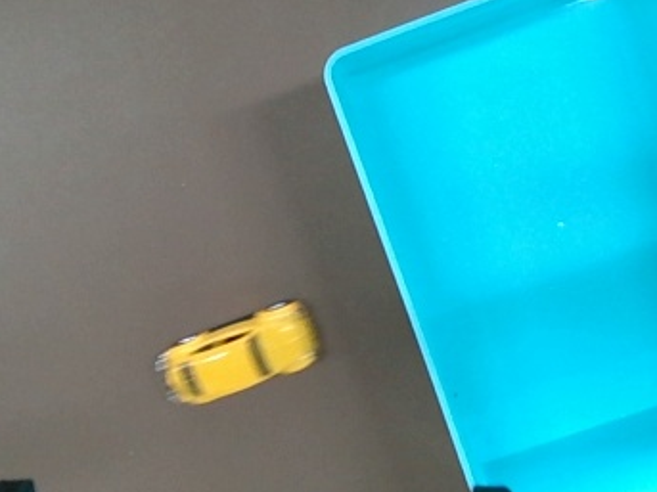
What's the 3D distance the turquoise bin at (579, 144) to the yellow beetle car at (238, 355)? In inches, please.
My estimate is 10.7 in.
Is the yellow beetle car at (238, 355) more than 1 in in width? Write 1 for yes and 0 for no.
1
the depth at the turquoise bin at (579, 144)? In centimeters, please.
Its depth is about 50.8 cm.
